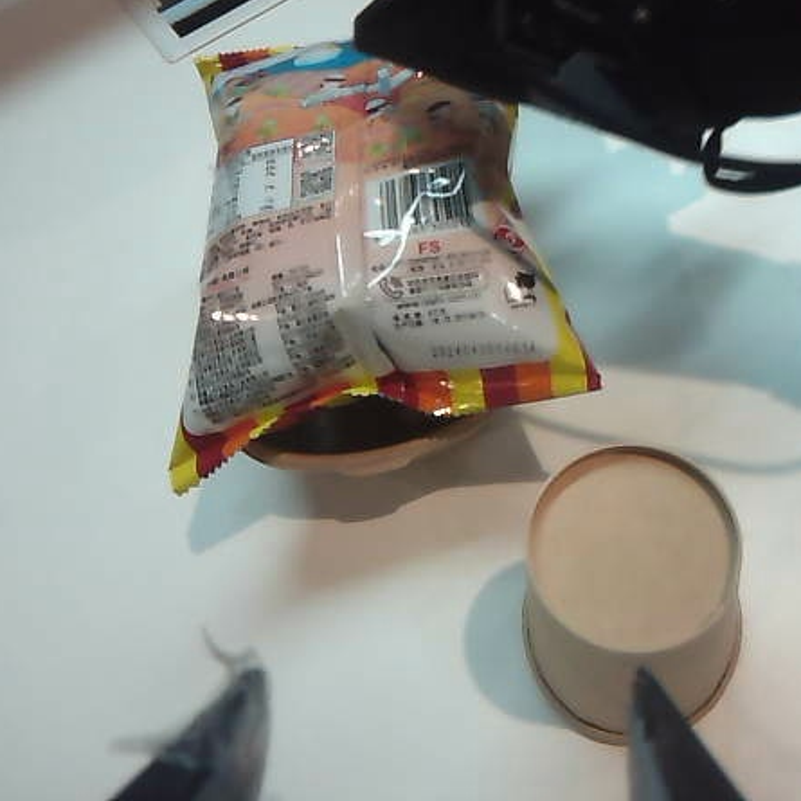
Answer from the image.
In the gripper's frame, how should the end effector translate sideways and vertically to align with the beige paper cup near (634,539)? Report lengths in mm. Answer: right: 36, down: 57
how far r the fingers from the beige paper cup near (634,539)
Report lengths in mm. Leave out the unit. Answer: 117
